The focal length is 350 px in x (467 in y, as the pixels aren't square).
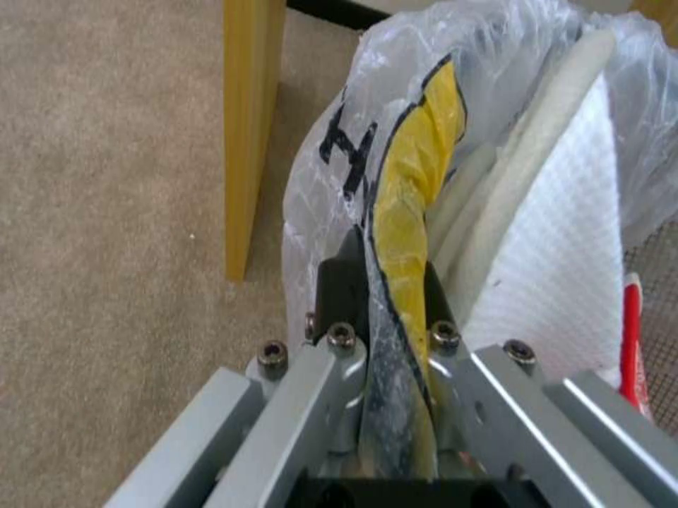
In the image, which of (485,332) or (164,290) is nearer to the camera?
(485,332)

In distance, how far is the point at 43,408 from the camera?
1.159 ft

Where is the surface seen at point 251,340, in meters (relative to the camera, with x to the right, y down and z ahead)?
(-0.114, 0.084, 0.443)

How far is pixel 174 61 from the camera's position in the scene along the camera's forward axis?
68.6 cm

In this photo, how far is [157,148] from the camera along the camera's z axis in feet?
1.85

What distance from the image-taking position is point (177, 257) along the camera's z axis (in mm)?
475

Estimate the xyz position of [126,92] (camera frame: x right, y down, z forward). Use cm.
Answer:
(-38.0, -21.4, 61.0)

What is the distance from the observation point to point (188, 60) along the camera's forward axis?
699 millimetres

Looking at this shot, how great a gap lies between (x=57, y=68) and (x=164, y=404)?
0.52m

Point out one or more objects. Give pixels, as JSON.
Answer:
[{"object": "yellow wrapper", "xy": [414, 185]}, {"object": "bin bag", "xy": [346, 151]}]

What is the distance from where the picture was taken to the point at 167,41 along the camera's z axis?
28.04 inches

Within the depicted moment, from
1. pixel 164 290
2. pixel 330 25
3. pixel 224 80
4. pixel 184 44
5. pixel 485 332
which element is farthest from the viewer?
pixel 330 25

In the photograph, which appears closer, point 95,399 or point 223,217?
point 95,399

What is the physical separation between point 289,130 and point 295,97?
8.4 cm

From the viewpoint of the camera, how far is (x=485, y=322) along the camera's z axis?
0.14m

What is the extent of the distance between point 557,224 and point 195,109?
630 mm

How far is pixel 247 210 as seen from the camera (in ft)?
1.38

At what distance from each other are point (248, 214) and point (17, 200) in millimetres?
318
